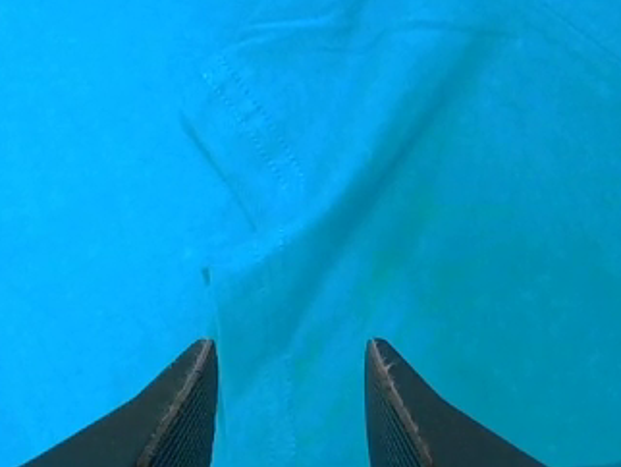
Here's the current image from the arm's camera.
What is the Euclidean distance between the point at (521, 286) and the point at (284, 31)?
[1] 38 cm [2] 11 cm [3] 20 cm
Answer:
2
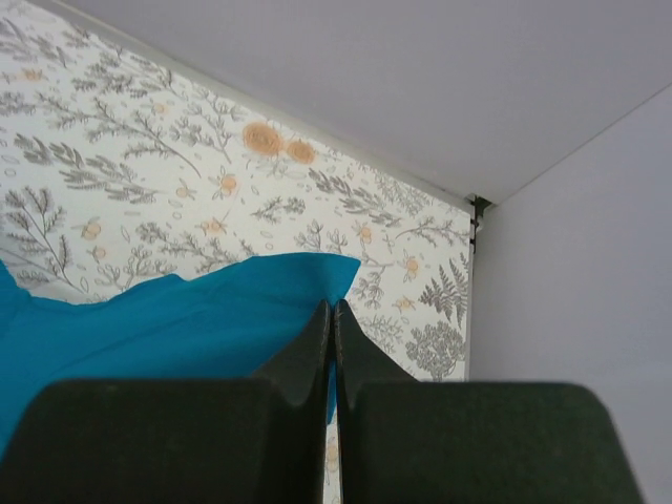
What is the Euclidean distance between the point at (637, 335) and the point at (397, 49)?
[1] 16 cm [2] 8 cm [3] 30 cm
Answer:
3
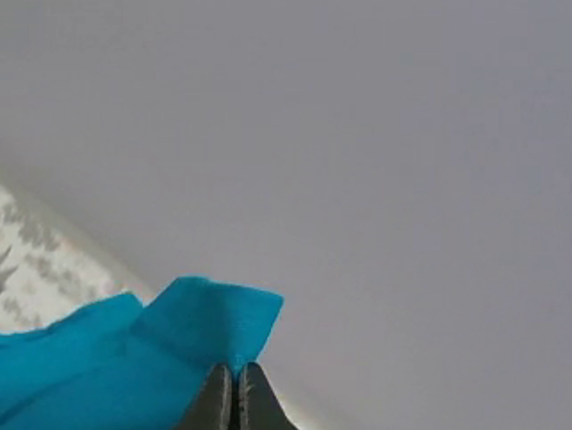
What is the Euclidean distance between the point at (255, 36) and the point at (325, 357)?
[1] 57 cm [2] 36 cm [3] 93 cm
Answer:
2
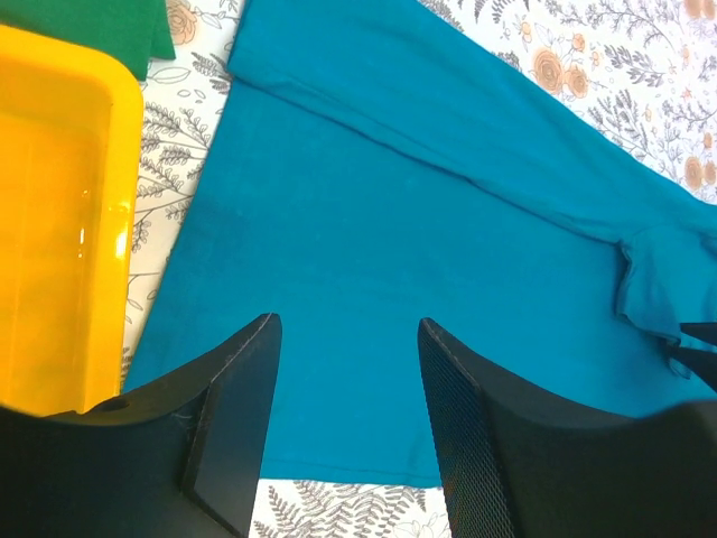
What is the Euclidean distance between the point at (225, 442) and the point at (193, 488)? (Unit: centimetres)
Answer:
2 cm
